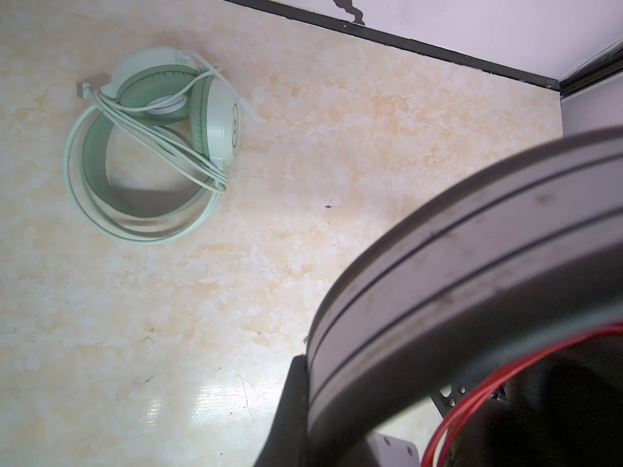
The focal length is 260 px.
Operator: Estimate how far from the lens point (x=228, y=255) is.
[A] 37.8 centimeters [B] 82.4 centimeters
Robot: [A]
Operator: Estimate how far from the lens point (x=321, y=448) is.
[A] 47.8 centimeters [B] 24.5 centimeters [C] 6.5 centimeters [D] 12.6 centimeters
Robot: [C]
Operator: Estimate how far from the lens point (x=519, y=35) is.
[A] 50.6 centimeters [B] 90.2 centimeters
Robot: [A]
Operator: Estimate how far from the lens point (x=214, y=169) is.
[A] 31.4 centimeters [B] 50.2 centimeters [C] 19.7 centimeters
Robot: [A]
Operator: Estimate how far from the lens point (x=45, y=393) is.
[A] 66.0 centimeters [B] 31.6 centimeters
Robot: [B]
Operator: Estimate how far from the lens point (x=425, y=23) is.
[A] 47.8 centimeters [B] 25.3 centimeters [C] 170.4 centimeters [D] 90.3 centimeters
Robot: [A]
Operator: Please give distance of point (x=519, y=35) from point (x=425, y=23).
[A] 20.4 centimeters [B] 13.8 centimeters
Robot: [A]
